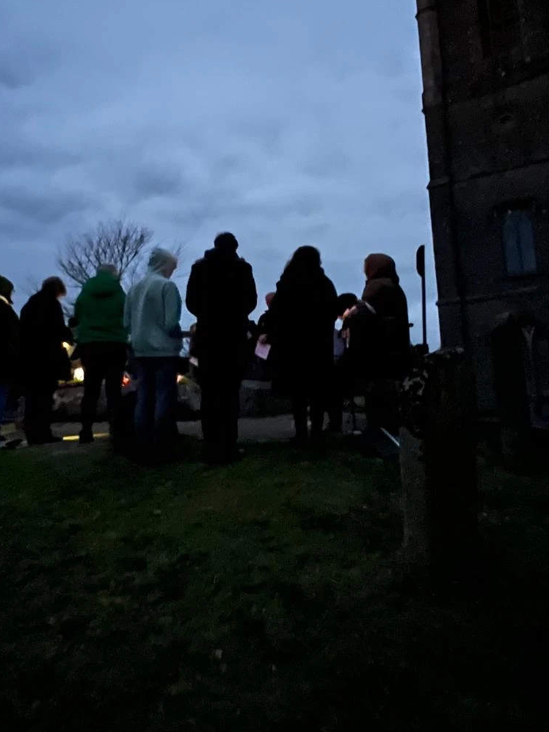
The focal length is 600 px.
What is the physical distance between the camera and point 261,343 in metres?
7.35

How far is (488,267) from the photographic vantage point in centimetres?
1792

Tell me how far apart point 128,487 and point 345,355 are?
7.66 feet

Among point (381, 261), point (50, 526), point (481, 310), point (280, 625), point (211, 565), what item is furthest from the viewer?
point (481, 310)

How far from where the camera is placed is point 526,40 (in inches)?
691

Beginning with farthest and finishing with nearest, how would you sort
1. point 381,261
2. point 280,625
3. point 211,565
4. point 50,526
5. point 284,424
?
point 284,424
point 381,261
point 50,526
point 211,565
point 280,625

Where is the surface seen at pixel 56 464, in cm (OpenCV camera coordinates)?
(-196, 88, 547)

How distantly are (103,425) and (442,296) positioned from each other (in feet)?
41.3

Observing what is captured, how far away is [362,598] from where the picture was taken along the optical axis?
3.12m

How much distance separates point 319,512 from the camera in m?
4.07

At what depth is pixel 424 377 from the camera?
3428mm

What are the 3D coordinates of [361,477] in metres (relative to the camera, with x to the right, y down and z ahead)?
(0.67, 0.85, 4.77)

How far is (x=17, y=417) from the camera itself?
9.75 m

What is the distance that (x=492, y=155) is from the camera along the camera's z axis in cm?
1794

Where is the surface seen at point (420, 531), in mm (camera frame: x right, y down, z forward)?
(782, 882, 3350)

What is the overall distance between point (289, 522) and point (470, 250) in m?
16.1

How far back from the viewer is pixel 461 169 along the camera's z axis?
18519 millimetres

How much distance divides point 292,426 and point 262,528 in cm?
437

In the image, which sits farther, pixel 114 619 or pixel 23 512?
pixel 23 512

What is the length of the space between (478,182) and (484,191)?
0.35 m

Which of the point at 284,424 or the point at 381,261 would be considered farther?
the point at 284,424

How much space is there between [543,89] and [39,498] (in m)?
18.3

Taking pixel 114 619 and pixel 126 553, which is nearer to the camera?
pixel 114 619
